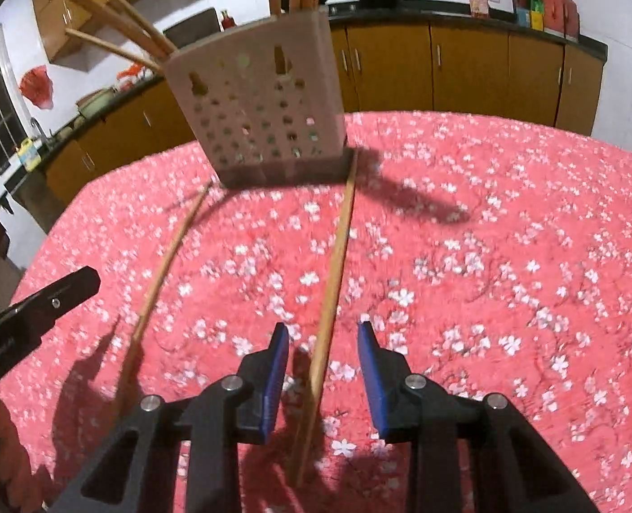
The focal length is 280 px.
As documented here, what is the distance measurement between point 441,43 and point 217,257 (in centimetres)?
135.1

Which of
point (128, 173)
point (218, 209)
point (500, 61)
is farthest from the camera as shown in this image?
point (500, 61)

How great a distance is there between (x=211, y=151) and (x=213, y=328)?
0.162 meters

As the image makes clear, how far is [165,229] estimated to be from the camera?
242mm

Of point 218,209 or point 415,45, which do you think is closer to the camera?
point 218,209

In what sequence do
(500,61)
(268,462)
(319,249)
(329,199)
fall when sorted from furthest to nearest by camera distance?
1. (500,61)
2. (329,199)
3. (319,249)
4. (268,462)

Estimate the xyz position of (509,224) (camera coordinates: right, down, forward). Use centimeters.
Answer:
(14.0, -2.4, 16.4)

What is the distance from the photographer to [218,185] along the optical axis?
0.271 m

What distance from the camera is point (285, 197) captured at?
229 mm

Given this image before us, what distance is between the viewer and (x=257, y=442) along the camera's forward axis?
6.4 cm

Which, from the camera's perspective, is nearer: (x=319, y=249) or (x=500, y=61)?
(x=319, y=249)

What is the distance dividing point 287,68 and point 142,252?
0.204 meters

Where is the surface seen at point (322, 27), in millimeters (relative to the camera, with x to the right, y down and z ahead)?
(3, -156, 140)

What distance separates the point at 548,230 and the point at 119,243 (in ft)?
1.327

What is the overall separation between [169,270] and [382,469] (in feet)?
0.659

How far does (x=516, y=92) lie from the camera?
954mm

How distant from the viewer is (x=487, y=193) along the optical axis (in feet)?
0.618

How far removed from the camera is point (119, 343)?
0.163m

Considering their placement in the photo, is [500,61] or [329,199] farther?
[500,61]

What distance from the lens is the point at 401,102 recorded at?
3.788 feet

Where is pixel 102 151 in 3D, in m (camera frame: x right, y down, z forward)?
(-1.349, -0.672, 1.254)

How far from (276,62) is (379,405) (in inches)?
7.90

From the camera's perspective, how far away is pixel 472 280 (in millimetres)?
144
